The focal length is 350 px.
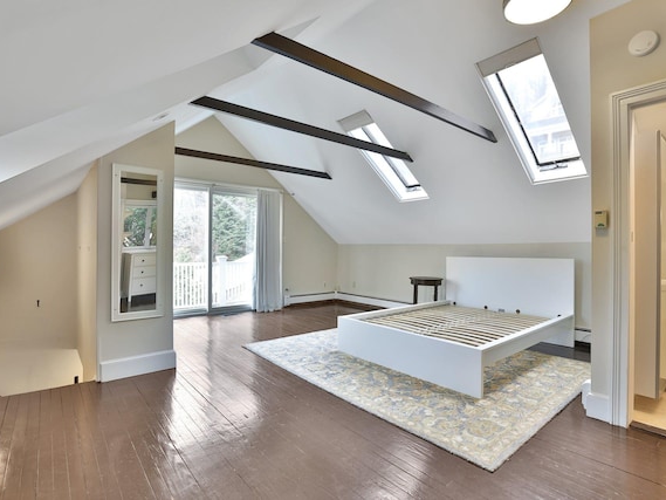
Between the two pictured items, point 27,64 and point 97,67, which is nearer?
point 27,64

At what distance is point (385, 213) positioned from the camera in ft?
19.3

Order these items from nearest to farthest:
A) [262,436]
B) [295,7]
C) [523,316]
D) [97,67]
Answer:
1. [97,67]
2. [295,7]
3. [262,436]
4. [523,316]

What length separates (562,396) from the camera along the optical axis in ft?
8.85

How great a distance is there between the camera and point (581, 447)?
79.6 inches

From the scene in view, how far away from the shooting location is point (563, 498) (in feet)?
5.31

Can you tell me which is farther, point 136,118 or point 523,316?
point 523,316

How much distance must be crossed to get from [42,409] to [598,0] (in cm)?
493

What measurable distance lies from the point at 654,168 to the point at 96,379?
4.80 m

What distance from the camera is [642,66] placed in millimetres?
2124

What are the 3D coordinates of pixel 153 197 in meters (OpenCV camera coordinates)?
(-1.75, -0.52, 3.46)

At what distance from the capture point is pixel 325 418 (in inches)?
96.8

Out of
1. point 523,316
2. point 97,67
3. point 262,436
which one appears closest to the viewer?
point 97,67

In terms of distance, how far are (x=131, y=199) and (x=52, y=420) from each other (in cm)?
189

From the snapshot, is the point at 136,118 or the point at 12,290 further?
the point at 12,290

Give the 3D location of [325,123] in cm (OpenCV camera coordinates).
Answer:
(-9, -181, 497)

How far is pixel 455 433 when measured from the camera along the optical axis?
218 cm

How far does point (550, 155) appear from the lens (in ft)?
12.1

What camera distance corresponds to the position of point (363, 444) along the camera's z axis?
2120 millimetres

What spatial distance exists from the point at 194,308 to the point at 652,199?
6136 millimetres

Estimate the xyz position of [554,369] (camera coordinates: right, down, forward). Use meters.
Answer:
(2.15, 1.16, 3.30)

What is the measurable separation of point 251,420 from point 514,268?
3868 mm

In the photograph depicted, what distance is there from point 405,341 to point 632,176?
206 centimetres
